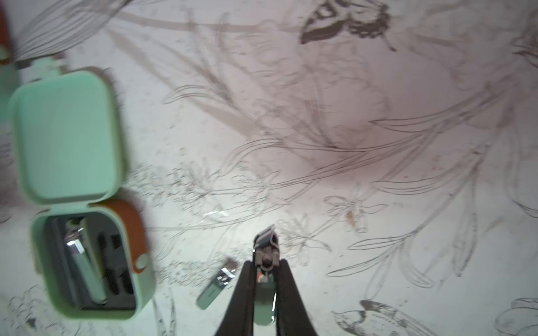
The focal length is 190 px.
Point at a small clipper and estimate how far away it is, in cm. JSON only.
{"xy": [225, 275], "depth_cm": 16.8}
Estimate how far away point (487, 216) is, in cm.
14.1
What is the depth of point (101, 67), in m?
0.167
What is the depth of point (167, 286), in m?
0.191
